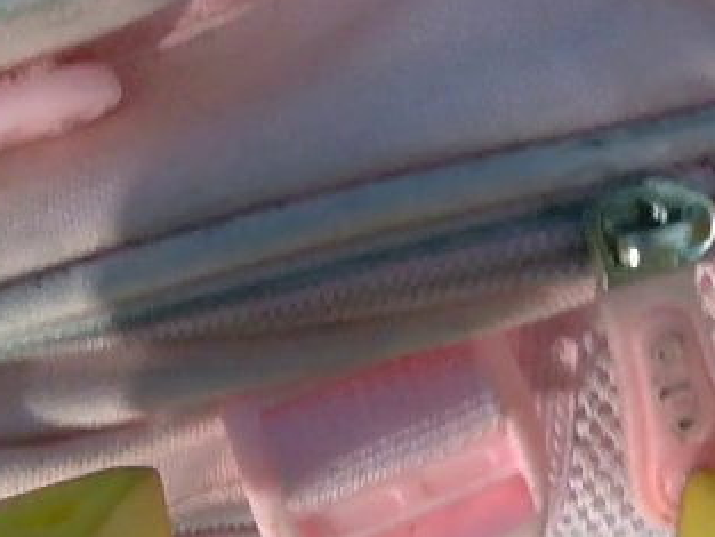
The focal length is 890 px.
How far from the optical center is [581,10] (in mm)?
96

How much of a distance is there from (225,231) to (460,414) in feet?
0.107

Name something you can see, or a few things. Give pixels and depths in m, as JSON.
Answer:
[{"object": "strap buckle", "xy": [387, 497], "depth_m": 0.102}]

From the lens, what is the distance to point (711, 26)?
94 millimetres

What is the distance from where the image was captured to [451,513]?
0.103 meters

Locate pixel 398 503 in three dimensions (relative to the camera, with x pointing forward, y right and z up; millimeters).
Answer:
(102, 5, -26)

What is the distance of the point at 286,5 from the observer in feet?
0.329

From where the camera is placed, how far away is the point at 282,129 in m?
0.097

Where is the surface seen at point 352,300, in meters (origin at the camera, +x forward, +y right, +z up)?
(0.099, 0.000, -0.003)

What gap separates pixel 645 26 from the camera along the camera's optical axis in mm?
95

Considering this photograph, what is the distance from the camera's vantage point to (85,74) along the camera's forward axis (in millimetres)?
95

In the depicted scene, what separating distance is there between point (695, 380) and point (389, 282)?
0.113ft

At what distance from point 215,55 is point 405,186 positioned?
0.088ft

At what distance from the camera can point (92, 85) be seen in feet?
0.312
